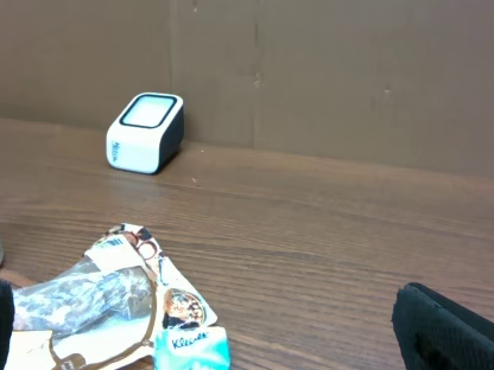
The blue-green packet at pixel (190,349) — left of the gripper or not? yes
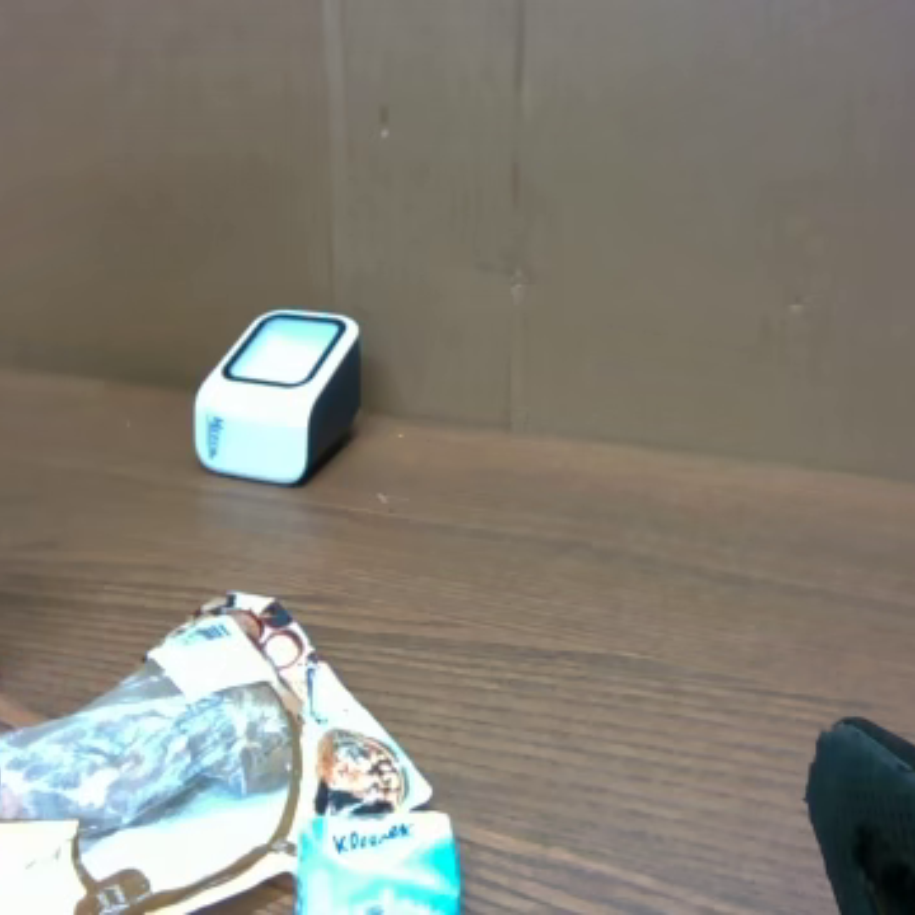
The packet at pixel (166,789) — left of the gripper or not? yes
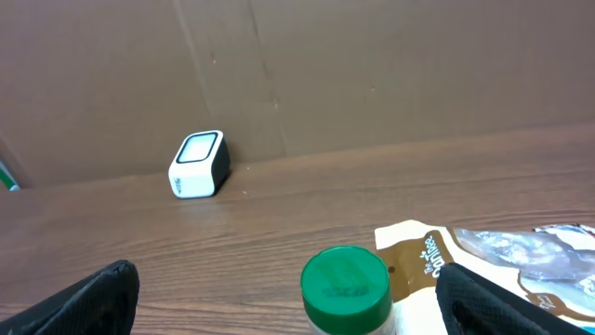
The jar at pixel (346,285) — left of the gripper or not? no
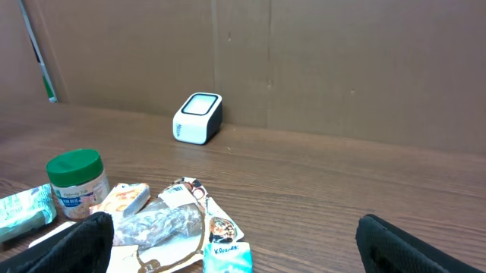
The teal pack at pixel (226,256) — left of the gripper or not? yes
